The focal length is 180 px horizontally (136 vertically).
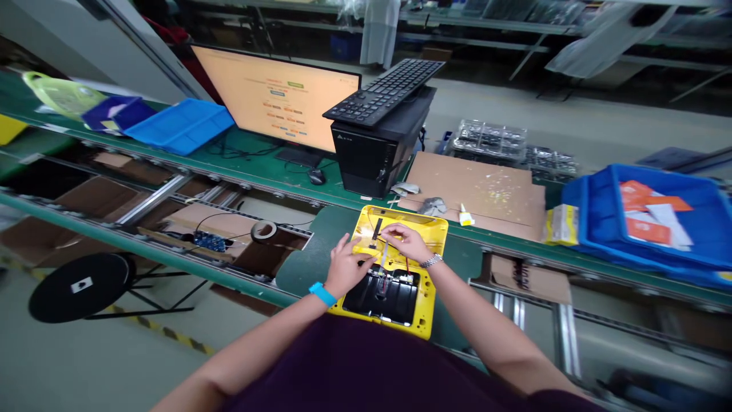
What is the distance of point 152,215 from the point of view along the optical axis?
1096 mm

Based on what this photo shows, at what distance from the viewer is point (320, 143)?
26.38 inches

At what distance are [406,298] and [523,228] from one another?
559 mm

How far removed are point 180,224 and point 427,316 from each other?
1.342 m

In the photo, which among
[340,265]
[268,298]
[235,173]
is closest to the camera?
[340,265]

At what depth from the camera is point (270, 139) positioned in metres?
0.848

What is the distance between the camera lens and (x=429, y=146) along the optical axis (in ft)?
6.057

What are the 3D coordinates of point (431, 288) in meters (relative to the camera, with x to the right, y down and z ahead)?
(0.163, 0.258, 0.428)

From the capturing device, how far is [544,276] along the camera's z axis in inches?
39.85

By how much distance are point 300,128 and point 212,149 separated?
0.519 metres

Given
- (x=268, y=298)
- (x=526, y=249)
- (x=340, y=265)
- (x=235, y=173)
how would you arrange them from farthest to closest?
1. (x=235, y=173)
2. (x=526, y=249)
3. (x=268, y=298)
4. (x=340, y=265)

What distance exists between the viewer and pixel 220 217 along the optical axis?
1.058m

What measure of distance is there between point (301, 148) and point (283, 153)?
0.090m

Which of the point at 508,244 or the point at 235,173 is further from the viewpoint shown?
the point at 235,173

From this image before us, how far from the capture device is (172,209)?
1.181 meters

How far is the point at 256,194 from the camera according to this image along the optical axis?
160.7 centimetres

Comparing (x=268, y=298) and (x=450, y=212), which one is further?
(x=450, y=212)

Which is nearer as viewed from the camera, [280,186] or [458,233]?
[458,233]

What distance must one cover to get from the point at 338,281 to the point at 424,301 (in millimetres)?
217

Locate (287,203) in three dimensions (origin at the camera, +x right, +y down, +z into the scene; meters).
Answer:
(-0.706, -0.044, 1.665)

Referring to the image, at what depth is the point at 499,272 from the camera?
0.760 meters

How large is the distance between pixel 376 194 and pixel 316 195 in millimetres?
249

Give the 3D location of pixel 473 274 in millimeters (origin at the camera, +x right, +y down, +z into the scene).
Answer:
(353, 284, 572)
